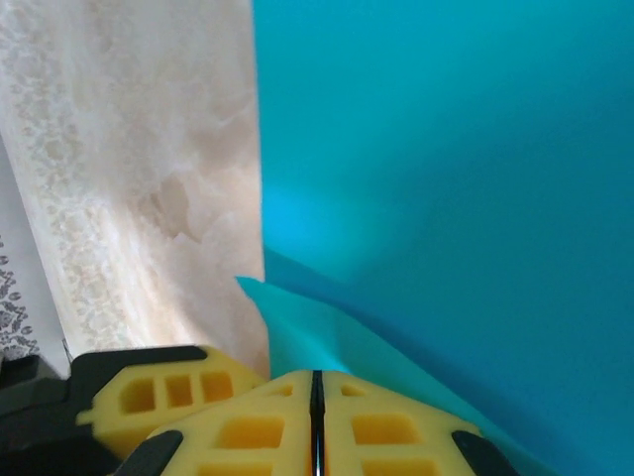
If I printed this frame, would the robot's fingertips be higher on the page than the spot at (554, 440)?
yes
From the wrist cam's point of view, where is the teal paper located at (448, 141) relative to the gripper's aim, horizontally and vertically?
0.023 metres right and 0.058 metres up
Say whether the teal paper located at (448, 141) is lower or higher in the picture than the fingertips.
higher
